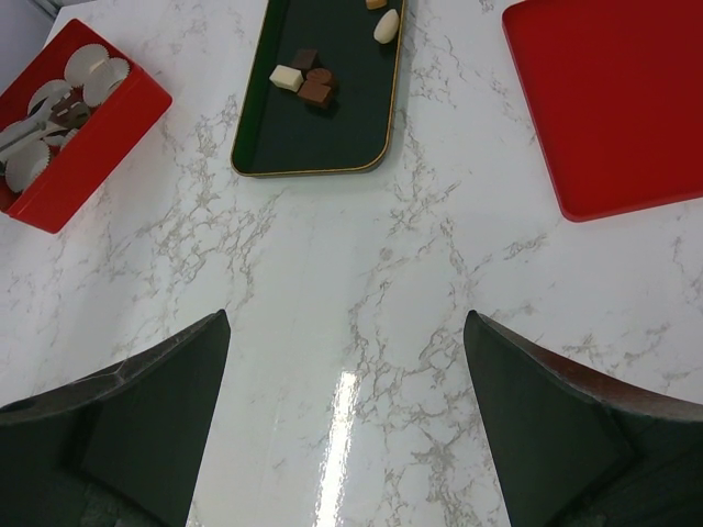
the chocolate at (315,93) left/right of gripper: Left
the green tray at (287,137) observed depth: 0.49 m
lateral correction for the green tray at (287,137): Left 0.07 m
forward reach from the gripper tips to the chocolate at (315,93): 0.37 m
